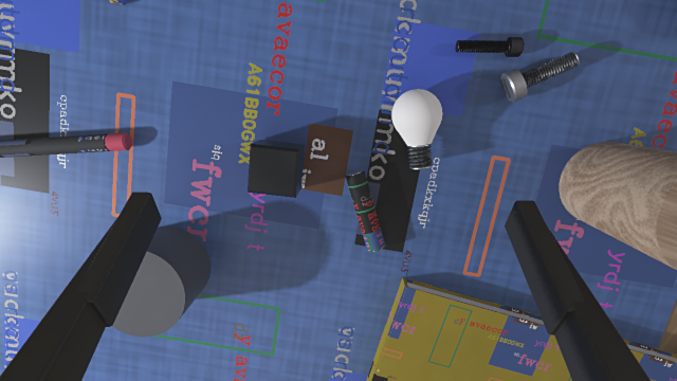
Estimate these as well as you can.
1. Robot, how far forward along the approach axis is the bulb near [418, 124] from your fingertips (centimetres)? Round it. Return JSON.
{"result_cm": 8}
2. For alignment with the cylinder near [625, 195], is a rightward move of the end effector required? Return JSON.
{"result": true}
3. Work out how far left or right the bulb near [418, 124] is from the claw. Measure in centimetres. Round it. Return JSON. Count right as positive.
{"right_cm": 4}
